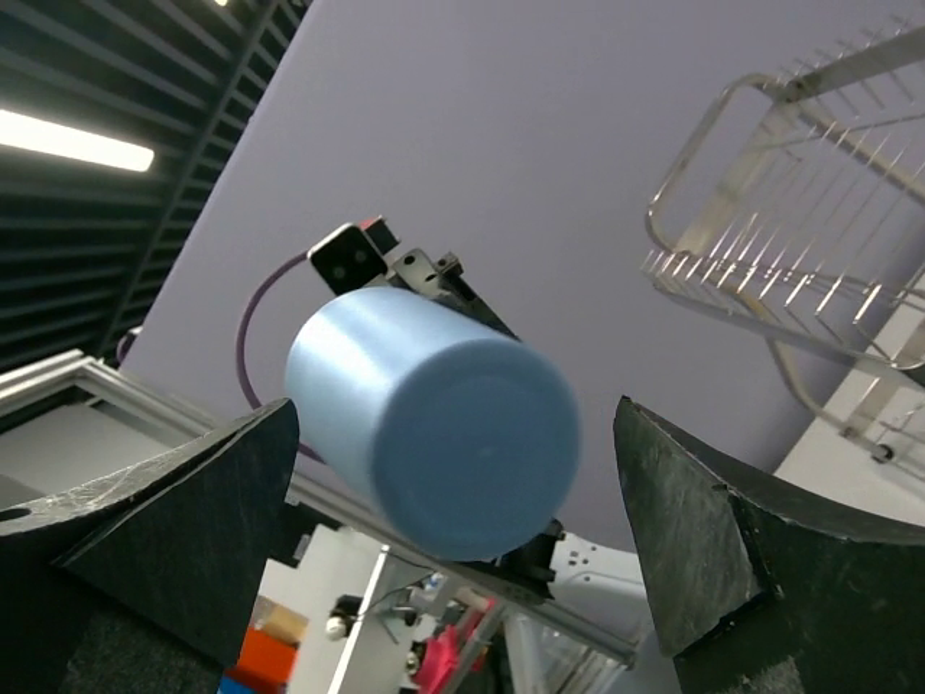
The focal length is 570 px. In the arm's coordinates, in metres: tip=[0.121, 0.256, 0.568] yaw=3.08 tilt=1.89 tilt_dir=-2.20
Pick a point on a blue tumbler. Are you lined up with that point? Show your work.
Blue tumbler: at (438, 415)
Going straight down, the gripper lands at: (465, 421)
Gap right in the image ≈ -0.001 m
Gap up in the image ≈ -0.006 m
Image right, in the arm's axes = (cos(yaw), sin(yaw)) = (cos(3.08), sin(3.08)) = (-0.998, 0.062)
Image up, in the arm's axes = (-sin(yaw), cos(yaw)) = (-0.062, -0.998)
Move = gap right × image right + gap up × image up = -0.001 × (-0.998, 0.062) + (-0.006) × (-0.062, -0.998) = (0.001, 0.006) m
Target = tip + move = (0.121, 0.256) + (0.001, 0.006) = (0.122, 0.262) m
Distance to move = √(0.001² + 0.006²) = 0.006 m
Lined up (within 0.02 m)? 0.006 < 0.02, so yes
